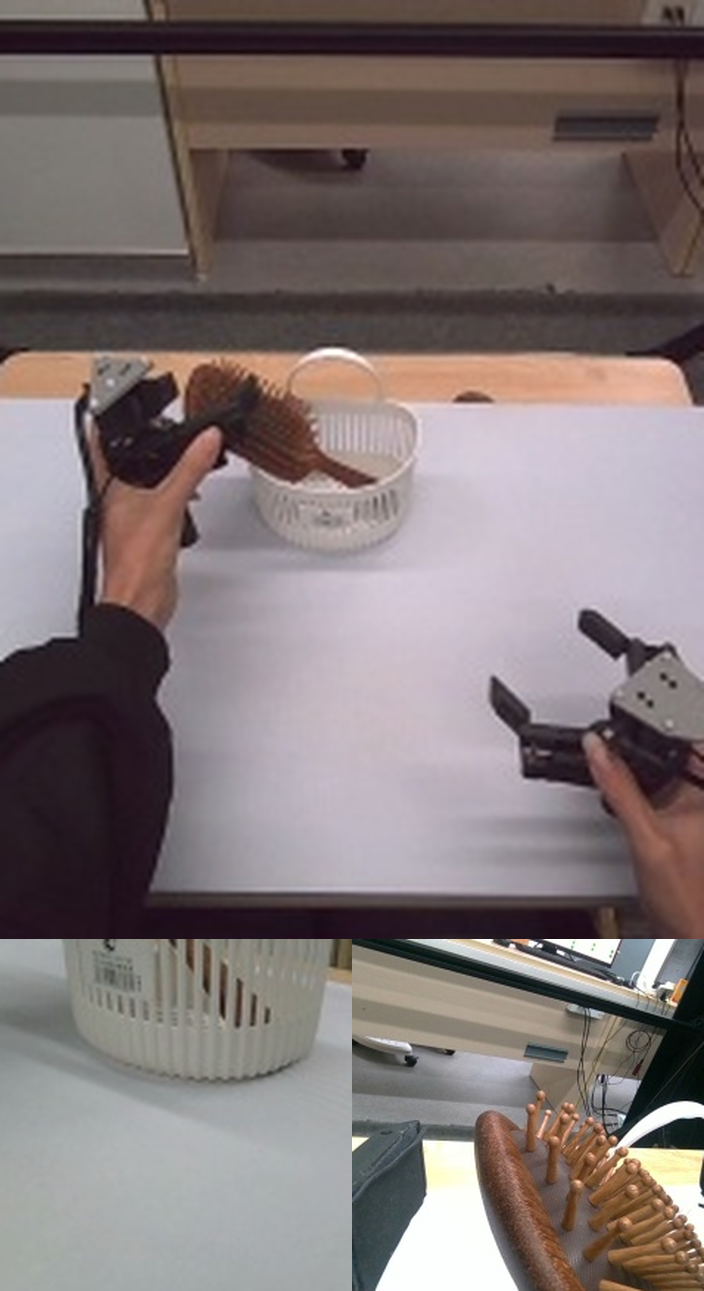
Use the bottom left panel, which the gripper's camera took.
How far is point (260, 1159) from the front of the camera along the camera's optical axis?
0.26m

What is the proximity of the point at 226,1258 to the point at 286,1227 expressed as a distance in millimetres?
27

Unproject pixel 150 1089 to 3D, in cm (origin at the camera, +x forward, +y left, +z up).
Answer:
(31.4, 1.3, 1.3)

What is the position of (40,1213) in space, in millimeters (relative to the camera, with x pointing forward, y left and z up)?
(232, 50, -36)

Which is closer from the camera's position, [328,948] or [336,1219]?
[336,1219]

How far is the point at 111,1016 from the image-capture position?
31.8 centimetres

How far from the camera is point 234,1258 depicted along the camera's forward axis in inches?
8.36

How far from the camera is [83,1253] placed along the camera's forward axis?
0.21 meters

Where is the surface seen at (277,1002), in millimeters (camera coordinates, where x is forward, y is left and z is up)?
(301, -50, 56)

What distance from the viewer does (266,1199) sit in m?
0.24

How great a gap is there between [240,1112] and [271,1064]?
0.04 meters

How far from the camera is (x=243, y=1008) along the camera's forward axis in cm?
29.6

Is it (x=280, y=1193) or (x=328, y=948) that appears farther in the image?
(x=328, y=948)

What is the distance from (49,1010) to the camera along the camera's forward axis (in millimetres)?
408

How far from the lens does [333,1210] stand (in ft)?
0.76

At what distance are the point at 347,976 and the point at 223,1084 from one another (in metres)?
0.26

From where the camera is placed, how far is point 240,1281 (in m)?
0.20

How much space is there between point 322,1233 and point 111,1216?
0.08m

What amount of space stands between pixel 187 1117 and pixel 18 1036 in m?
0.14

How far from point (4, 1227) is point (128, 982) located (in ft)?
0.44
